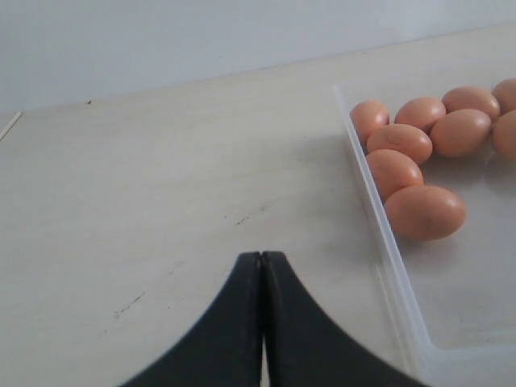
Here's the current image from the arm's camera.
Camera distance of the brown egg at <423, 213>?
Approx. 28.8 centimetres
how far do the fingers have to go forward to get to the tray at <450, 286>
Approx. 13.6 centimetres
Which way should the end effector shift to line up with the smaller-looking egg at <369, 114>, left or right?
Right
